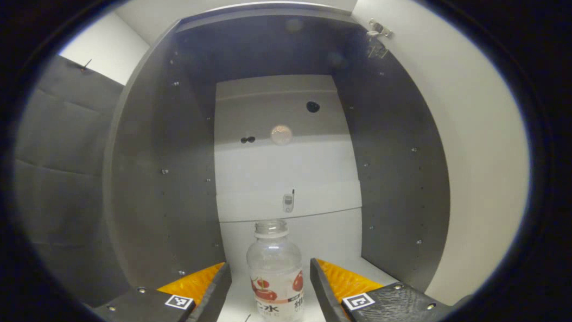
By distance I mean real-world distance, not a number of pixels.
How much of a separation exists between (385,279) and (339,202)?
232 mm

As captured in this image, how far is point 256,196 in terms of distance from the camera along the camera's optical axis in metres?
0.362

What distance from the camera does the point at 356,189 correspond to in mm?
381

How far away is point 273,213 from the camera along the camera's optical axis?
356 mm

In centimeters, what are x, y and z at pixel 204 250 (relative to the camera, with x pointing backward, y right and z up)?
(-23.5, -13.6, -17.3)

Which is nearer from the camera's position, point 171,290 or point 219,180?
point 171,290

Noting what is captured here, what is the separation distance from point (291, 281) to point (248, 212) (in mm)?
220

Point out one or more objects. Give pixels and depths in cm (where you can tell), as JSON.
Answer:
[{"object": "pale back panel", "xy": [286, 158], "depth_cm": 38.7}, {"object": "cabinet door", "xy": [478, 152]}, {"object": "open cabinet", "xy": [153, 180]}, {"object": "clear plastic bottle", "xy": [275, 277]}]

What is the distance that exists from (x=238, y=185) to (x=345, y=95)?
1.185 feet

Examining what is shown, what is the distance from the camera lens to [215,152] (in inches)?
14.87

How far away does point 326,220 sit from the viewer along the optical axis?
35.9 centimetres

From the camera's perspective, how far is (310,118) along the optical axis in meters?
0.413

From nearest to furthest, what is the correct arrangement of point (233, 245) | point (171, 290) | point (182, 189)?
point (171, 290) → point (182, 189) → point (233, 245)

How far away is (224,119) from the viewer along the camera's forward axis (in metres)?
0.397

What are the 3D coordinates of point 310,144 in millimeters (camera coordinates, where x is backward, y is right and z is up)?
(-399, 58, 43)

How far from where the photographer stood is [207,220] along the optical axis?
0.914ft

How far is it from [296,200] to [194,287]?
30.2cm

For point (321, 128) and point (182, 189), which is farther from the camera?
point (321, 128)
